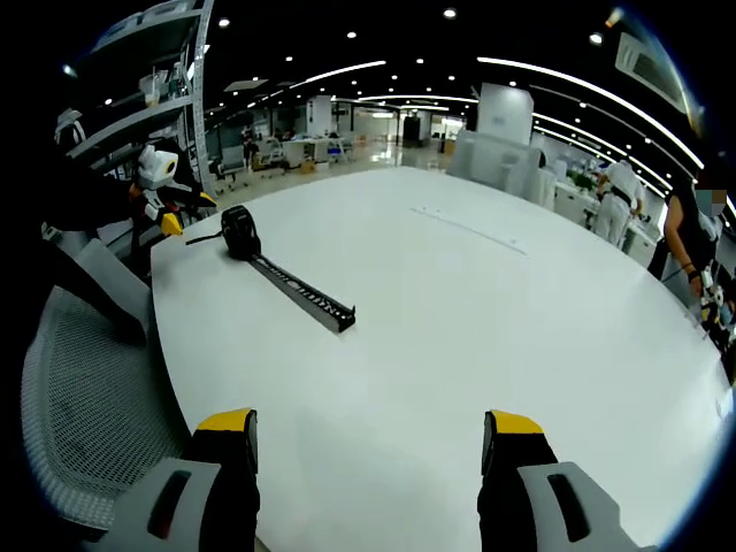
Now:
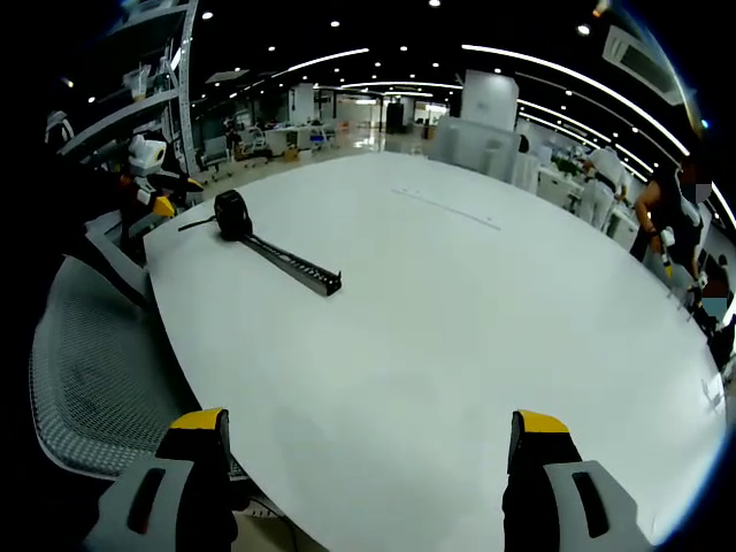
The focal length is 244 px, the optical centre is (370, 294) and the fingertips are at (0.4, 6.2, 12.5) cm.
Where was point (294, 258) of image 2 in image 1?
[304, 285]
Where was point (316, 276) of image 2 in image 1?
[328, 309]
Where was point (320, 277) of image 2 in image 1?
[331, 311]
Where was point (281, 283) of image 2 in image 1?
[289, 313]
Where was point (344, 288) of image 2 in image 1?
[357, 325]
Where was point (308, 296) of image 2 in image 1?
[319, 331]
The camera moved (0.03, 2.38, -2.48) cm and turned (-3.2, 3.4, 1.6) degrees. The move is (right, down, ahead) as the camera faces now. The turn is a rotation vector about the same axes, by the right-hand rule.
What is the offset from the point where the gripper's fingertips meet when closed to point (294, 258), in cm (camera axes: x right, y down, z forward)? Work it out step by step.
In image 1: (304, 285)
Lens distortion: too large to triangulate
Depth by eye ~ 32.8 cm
Right of the camera ~ -10.6 cm
Down from the camera ~ -5.1 cm
From the fingertips = (right, down, depth) - fingertips = (-10.6, -5.1, 32.8) - (0.4, 6.2, 12.5) = (-11.0, -11.3, 20.3) cm
Between the fingers? no
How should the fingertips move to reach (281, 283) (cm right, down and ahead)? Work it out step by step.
In image 1: (289, 313)
Lens distortion: too large to triangulate
Depth by eye ~ 30.3 cm
Right of the camera ~ -11.7 cm
Down from the camera ~ -1.4 cm
From the fingertips = (right, down, depth) - fingertips = (-11.7, -1.4, 30.3) - (0.4, 6.2, 12.5) = (-12.1, -7.6, 17.8) cm
Between the fingers? no
